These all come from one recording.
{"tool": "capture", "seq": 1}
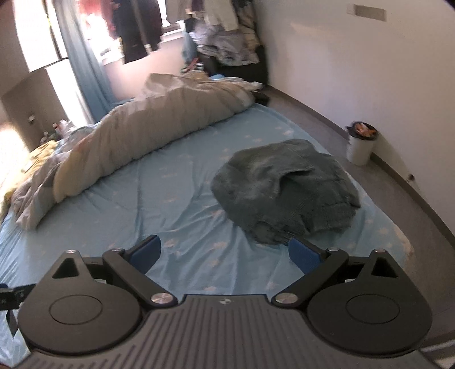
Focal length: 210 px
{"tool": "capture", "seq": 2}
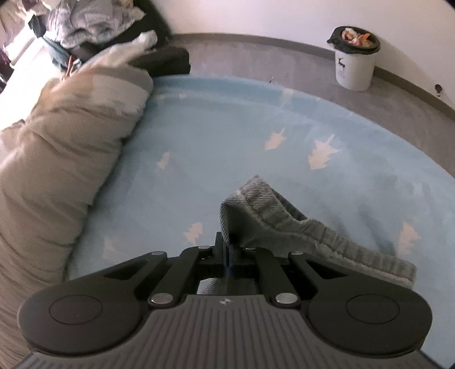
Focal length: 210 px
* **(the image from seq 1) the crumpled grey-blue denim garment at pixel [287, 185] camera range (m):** 0.46
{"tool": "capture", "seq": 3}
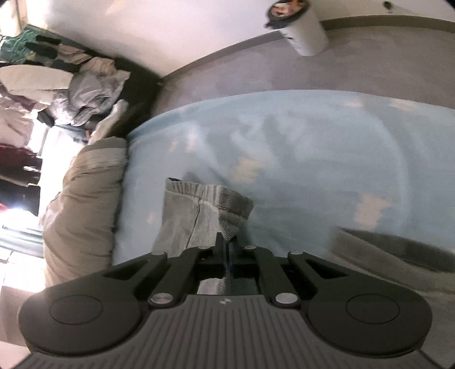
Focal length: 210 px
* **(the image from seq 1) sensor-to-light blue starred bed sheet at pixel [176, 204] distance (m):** 0.66
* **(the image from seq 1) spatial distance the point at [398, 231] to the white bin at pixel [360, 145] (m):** 0.96
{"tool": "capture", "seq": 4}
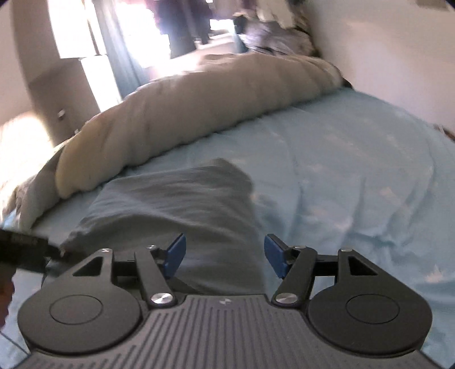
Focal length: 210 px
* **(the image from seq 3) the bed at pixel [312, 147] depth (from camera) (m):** 0.19
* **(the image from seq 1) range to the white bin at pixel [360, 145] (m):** 1.23
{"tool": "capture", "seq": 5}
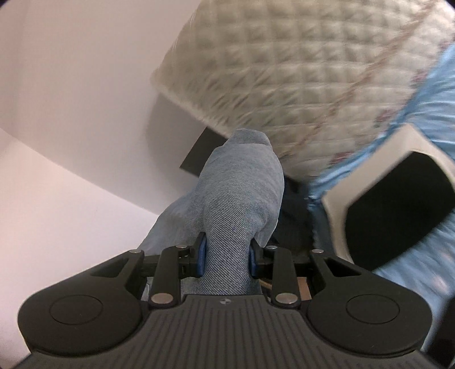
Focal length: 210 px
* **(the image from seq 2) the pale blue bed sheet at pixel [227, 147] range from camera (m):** 0.25
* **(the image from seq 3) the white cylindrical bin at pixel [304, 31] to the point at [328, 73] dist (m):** 0.22
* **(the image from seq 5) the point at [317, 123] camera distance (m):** 0.39
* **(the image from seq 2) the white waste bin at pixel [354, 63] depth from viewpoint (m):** 0.65
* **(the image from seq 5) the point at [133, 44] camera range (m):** 0.39
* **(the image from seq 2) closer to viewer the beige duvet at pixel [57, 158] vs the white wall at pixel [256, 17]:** beige duvet
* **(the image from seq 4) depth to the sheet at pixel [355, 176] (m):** 0.35
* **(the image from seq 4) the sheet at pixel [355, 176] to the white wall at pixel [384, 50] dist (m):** 1.38
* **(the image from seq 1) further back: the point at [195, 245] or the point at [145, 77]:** point at [145, 77]
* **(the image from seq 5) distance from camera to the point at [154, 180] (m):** 0.68
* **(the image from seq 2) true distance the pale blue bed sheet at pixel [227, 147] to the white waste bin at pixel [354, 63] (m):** 0.81
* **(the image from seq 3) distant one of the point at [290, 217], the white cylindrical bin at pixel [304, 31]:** white cylindrical bin at pixel [304, 31]
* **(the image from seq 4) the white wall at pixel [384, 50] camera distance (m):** 0.93
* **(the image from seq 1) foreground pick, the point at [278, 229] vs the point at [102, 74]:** point at [278, 229]
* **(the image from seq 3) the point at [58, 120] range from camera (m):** 1.43
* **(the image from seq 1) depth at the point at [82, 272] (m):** 0.06
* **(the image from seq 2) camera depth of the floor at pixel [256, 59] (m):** 1.08
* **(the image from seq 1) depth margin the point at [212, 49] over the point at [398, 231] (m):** 1.48
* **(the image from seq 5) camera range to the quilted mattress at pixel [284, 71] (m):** 0.33
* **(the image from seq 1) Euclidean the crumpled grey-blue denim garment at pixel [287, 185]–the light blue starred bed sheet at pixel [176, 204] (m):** 0.36
